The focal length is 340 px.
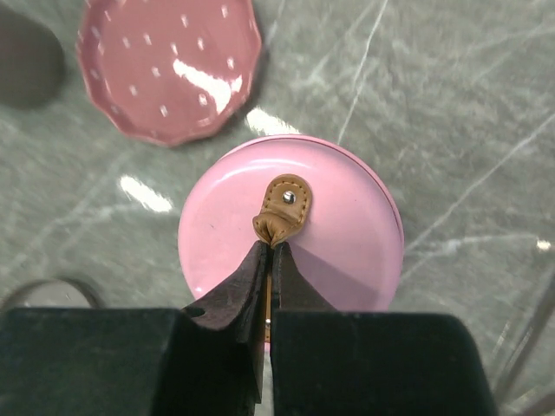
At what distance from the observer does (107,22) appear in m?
0.363

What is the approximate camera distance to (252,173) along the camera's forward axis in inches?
5.79

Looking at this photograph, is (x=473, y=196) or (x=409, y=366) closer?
(x=409, y=366)

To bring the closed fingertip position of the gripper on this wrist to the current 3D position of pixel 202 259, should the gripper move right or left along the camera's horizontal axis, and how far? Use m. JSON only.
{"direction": "left", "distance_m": 0.034}

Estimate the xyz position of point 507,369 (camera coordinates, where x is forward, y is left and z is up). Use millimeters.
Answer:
(352, -234, -171)

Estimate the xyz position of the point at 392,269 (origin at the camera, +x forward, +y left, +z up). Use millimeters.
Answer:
(146, -47, -27)

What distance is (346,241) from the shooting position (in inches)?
5.59

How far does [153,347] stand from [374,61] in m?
0.363

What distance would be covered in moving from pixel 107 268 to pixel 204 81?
0.243 meters

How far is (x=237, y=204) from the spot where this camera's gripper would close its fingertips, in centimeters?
2.5

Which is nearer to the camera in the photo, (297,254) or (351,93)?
(297,254)

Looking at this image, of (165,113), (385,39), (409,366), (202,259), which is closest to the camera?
(409,366)

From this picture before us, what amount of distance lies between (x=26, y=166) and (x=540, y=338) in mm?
602

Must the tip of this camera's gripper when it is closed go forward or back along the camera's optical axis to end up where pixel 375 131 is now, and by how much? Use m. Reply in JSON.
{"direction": "forward", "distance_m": 0.198}

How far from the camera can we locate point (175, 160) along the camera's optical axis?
378 millimetres

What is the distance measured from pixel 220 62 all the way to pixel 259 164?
250 millimetres

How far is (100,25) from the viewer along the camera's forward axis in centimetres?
36.2

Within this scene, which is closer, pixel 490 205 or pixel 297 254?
pixel 297 254

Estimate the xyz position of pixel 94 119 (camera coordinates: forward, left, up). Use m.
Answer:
(0.386, 0.216, 0.099)

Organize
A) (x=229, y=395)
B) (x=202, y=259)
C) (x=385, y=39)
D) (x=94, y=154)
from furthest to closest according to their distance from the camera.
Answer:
(x=94, y=154), (x=385, y=39), (x=202, y=259), (x=229, y=395)

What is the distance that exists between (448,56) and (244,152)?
0.283m

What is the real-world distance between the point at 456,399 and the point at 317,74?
356mm

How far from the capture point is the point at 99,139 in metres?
0.387

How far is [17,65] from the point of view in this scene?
33.1cm

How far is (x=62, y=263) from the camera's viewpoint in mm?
408

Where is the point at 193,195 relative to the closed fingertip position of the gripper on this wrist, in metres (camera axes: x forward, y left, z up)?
(0.010, 0.037, 0.023)

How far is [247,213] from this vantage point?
15.1 centimetres
